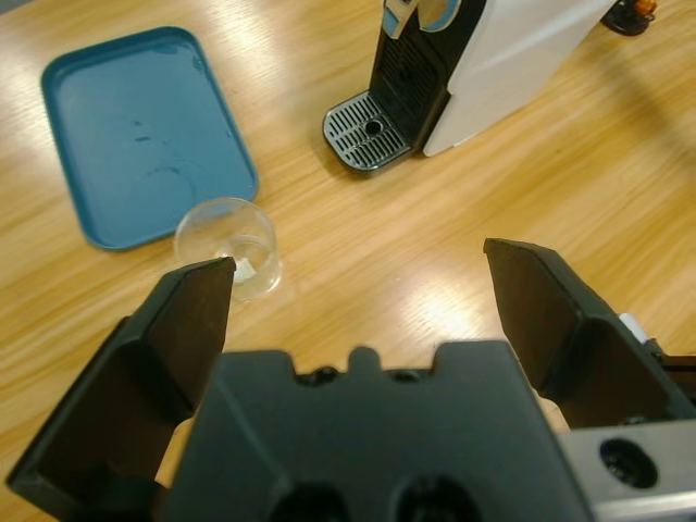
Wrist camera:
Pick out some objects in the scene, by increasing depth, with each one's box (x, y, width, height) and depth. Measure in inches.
1. black and white coffee machine: [323, 0, 291, 175], 10.1 in
2. blue tray: [41, 27, 217, 223], 13.3 in

